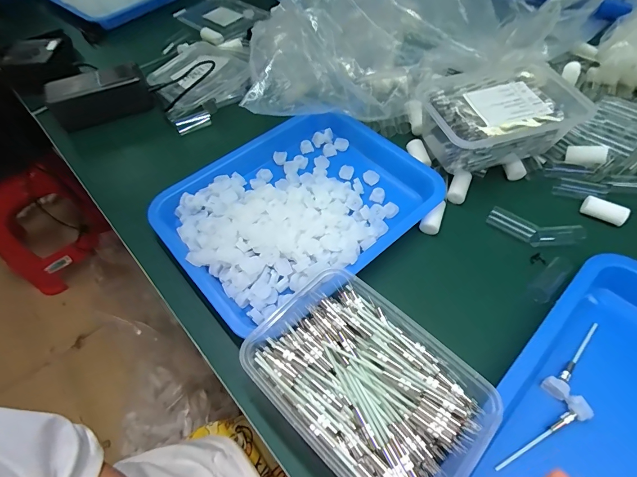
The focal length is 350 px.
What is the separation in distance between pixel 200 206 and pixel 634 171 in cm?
52.2

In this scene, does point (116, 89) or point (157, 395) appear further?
point (157, 395)

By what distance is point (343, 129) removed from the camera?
18.73 inches

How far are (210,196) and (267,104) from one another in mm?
128

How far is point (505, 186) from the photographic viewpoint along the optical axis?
436mm

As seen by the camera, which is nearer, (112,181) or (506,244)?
(506,244)

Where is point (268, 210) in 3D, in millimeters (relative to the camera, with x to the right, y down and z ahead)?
(-55, -31, 386)

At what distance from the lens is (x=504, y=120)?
1.269 feet

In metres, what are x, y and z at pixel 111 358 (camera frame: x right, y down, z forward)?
(-0.637, 0.369, 1.090)

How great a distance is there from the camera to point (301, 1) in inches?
16.49

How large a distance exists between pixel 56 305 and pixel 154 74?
3.301ft

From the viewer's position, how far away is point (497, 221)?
15.75 inches

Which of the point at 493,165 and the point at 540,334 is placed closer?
the point at 540,334

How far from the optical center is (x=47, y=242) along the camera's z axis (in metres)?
1.380

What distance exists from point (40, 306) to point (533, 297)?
1453 mm

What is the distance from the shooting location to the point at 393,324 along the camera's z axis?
285mm

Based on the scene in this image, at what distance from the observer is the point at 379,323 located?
11.16 inches

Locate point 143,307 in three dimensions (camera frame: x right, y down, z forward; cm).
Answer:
(-52.1, 20.7, 105.5)

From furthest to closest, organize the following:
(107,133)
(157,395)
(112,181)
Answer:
(157,395)
(112,181)
(107,133)

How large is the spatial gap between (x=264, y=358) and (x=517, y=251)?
0.957ft

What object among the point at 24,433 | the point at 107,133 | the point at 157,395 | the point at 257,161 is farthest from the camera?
the point at 157,395

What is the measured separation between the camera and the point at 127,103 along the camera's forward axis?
1.733ft

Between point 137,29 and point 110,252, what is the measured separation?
2.177ft
